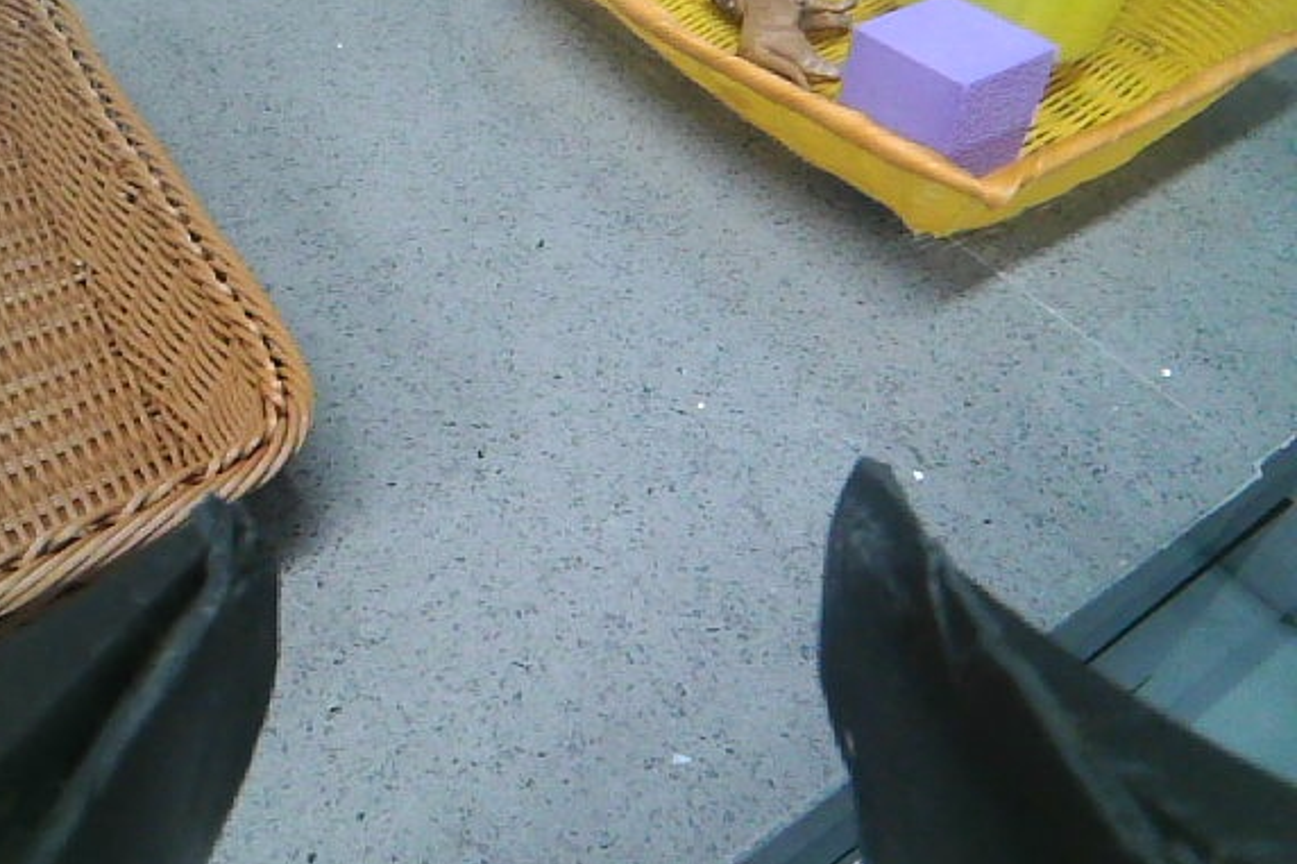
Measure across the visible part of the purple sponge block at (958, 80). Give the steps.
Actual span ~ 8.4 cm
Endpoints: (855, 31), (1033, 117)
Apparent span = sqrt((1033 - 855)**2 + (117 - 31)**2) = 198 px
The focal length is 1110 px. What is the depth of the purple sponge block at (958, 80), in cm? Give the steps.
Distance = focal length * actual span / apparent span = 1110 * 8.4 / 198 = 47.1 cm
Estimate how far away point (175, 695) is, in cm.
8.5
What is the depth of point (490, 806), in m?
0.31
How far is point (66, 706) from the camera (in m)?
0.07
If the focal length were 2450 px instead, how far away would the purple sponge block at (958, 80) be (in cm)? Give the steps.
Distance = focal length * actual span / apparent span = 2450 * 8.4 / 198 = 103.9 cm
